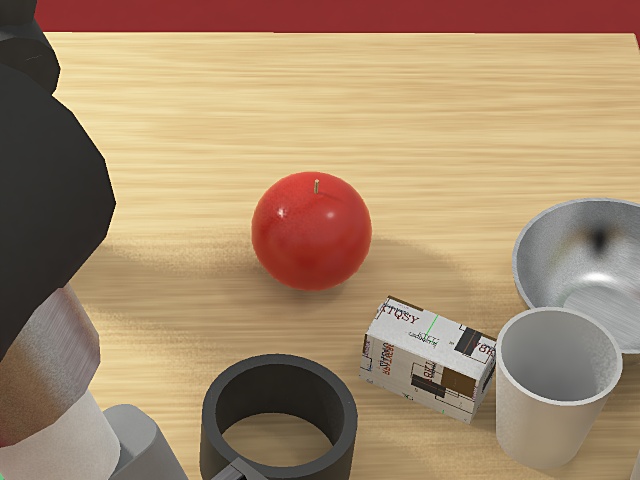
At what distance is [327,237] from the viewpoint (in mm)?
1206

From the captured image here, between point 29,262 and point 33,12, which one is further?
point 33,12

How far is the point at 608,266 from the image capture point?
4.196ft

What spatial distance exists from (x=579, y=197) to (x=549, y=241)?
0.080 m

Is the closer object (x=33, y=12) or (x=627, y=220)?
(x=33, y=12)

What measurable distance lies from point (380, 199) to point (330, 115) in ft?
0.288

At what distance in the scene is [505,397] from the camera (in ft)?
3.724

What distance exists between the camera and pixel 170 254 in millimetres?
1268

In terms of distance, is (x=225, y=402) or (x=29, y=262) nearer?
(x=29, y=262)

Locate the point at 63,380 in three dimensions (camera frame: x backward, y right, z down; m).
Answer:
(-0.684, -0.091, 0.050)

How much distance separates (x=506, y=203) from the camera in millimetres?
1324

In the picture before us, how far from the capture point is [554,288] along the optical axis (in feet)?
4.152

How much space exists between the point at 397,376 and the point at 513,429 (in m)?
0.084

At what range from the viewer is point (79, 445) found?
28.07 inches

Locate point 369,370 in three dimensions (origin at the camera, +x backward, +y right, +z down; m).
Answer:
(-1.198, 0.031, 0.081)

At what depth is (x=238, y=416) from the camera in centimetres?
117.5

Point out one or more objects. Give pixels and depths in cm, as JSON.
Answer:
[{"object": "cup", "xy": [552, 371], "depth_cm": 118.7}]

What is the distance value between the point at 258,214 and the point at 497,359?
195 mm
